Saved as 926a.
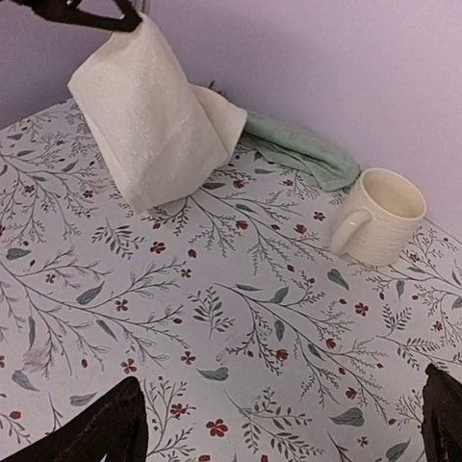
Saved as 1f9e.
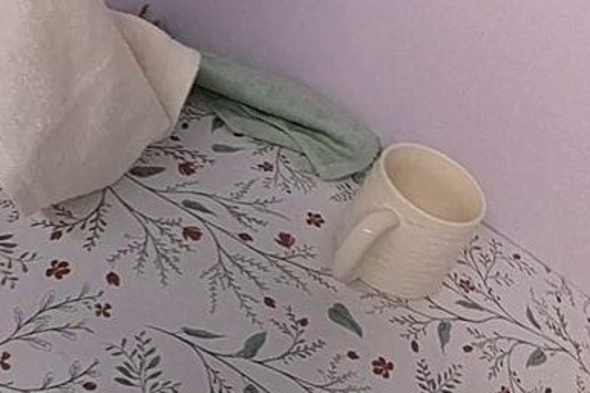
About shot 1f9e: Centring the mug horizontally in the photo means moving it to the left.
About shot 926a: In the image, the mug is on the right.
